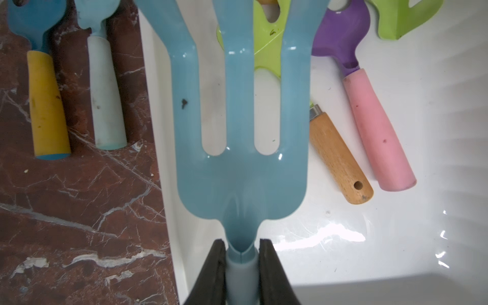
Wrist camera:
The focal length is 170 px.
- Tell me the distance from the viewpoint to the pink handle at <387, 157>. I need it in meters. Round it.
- 0.14 meters
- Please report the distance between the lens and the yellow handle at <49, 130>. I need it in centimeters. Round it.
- 17 centimeters
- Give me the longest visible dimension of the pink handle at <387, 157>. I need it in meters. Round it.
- 0.10 meters
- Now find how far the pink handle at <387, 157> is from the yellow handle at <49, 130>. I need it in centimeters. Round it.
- 31 centimeters
